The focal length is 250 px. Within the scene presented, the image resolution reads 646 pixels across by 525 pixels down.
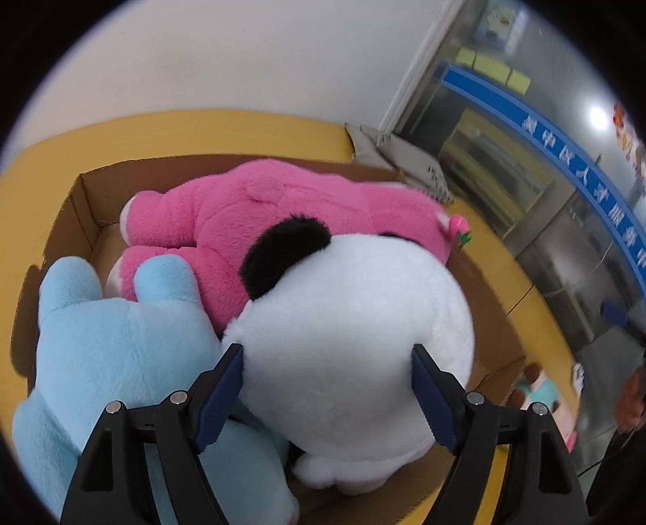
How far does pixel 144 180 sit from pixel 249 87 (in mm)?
569

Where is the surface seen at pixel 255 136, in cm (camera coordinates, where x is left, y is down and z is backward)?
(15.1, -30.5, -45.8)

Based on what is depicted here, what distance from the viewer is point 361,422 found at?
4.10 inches

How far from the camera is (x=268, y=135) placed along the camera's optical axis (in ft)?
1.58

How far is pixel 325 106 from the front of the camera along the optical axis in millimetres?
708

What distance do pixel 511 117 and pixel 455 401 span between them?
3.186 feet

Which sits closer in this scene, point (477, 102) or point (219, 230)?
point (219, 230)

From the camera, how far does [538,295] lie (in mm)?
561

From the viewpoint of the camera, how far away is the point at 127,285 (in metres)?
0.13

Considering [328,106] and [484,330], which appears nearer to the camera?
[484,330]

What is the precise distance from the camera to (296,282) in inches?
4.38

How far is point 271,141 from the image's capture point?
46.3cm

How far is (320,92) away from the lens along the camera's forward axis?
2.144 ft

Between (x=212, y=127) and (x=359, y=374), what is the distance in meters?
0.56

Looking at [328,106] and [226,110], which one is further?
[328,106]

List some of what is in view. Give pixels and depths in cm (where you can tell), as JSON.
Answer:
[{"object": "cardboard box", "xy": [77, 210]}, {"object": "pink plush", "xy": [250, 210], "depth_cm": 16.3}, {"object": "white panda plush", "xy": [347, 323], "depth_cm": 10.3}, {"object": "light blue plush", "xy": [105, 335]}]

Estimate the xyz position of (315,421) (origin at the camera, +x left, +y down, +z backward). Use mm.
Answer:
(5, 69, -107)

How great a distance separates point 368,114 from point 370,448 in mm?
1016
